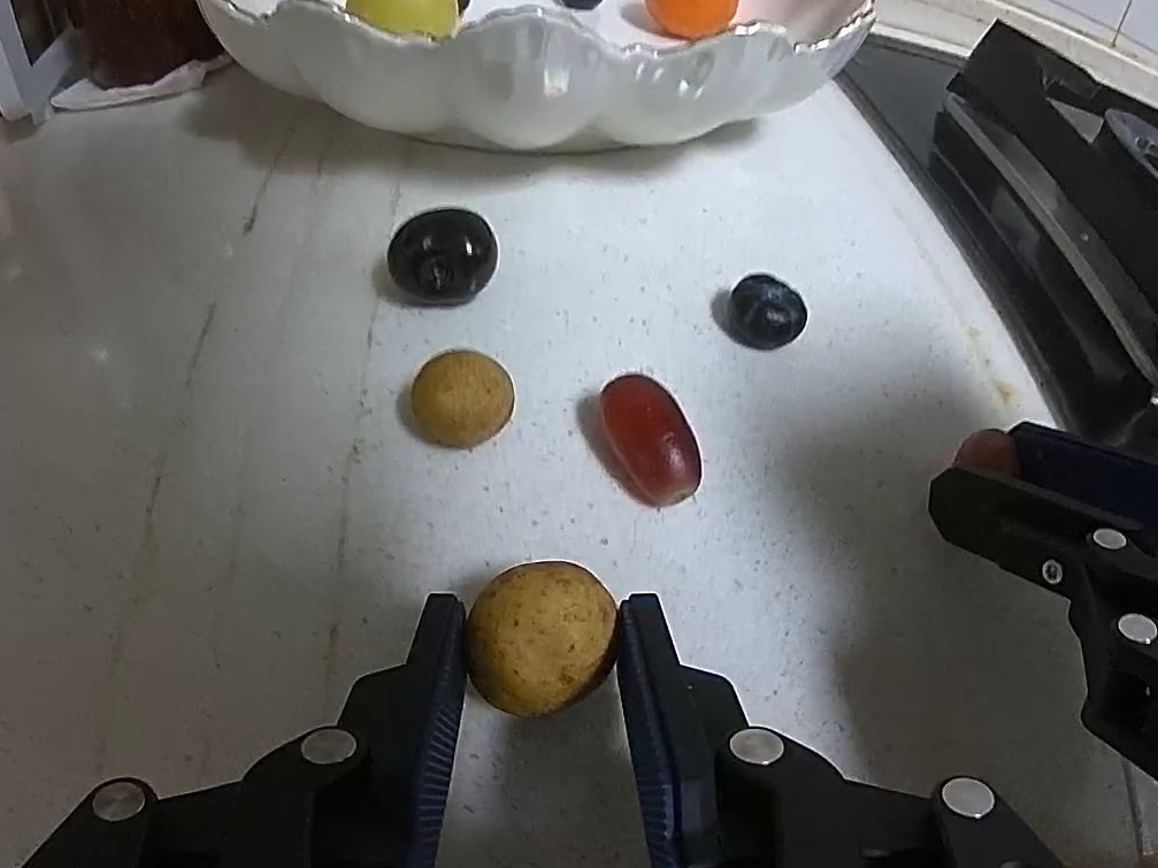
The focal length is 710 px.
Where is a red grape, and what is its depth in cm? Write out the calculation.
Position in the image: (651, 438)
Edge pixels: (620, 377), (682, 501)
Apparent span = √((682 − 620)² + (501 − 377)²) = 139 px
Real span ≈ 3.0 cm
Distance from the camera = focal length × real span / apparent span = 710 × 3.0 / 139 = 15.3 cm
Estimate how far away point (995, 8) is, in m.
0.364
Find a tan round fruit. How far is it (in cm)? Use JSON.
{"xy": [542, 638], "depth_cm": 10.5}
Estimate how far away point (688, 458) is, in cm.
14.9
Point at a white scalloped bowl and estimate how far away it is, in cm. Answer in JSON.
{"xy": [549, 95], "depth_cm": 17.9}
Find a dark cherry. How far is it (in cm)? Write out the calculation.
Position in the image: (439, 258)
Edge pixels: (386, 256), (497, 256)
Apparent span = 497 − 386 = 111 px
Real span ≈ 2.9 cm
Distance from the camera = focal length × real span / apparent span = 710 × 2.9 / 111 = 18.5 cm
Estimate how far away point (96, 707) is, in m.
0.119
